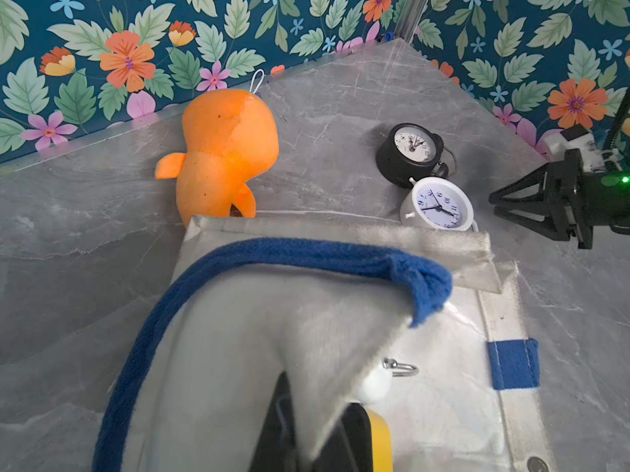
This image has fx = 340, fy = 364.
After a horizontal mirror of the image, is the black alarm clock found to the left or right of the orange plush toy?
Answer:
Left
Suppose a bug flipped the camera feed horizontally. Would the black alarm clock then show up to the right or left of the orange plush toy?
Answer:
Left
